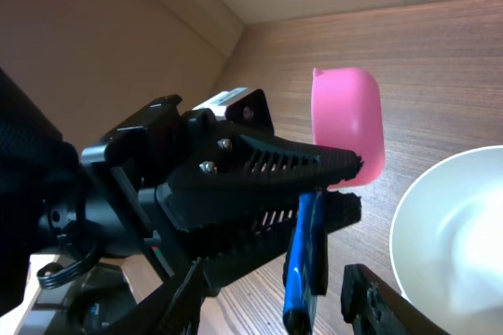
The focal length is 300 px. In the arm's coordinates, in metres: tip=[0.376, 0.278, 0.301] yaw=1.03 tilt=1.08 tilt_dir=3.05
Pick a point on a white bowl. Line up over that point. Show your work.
White bowl: at (483, 234)
Spot straight below the gripper: (280, 278)
Offset right in the image ≈ 0.037 m
Offset up in the image ≈ 0.068 m
Image right, in the arm's axes = (cos(yaw), sin(yaw)) = (cos(1.03), sin(1.03)) = (0.515, 0.857)
Image up, in the arm's axes = (-sin(yaw), cos(yaw)) = (-0.857, 0.515)
Move = offset right × image right + offset up × image up = 0.037 × (0.515, 0.857) + 0.068 × (-0.857, 0.515) = (-0.039, 0.067) m
Target = tip + move = (0.376, 0.278) + (-0.039, 0.067) = (0.337, 0.345) m
Distance to move = √((-0.039)² + 0.067²) = 0.078 m
Lined up before the move (within 0.02 m)? 0.078 ≥ 0.02, so no
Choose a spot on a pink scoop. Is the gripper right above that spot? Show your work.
Pink scoop: at (346, 91)
Spot straight below the gripper: (280, 278)
Offset right in the image ≈ 0.017 m
Offset up in the image ≈ 0.091 m
Image right, in the arm's axes = (cos(yaw), sin(yaw)) = (cos(1.03), sin(1.03)) = (0.515, 0.857)
Image up, in the arm's axes = (-sin(yaw), cos(yaw)) = (-0.857, 0.515)
Move = offset right × image right + offset up × image up = 0.017 × (0.515, 0.857) + 0.091 × (-0.857, 0.515) = (-0.069, 0.061) m
Target = tip + move = (0.376, 0.278) + (-0.069, 0.061) = (0.307, 0.339) m
Distance to move = √((-0.069)² + 0.061²) = 0.092 m
Lined up (within 0.02 m)? 0.092 ≥ 0.02, so no
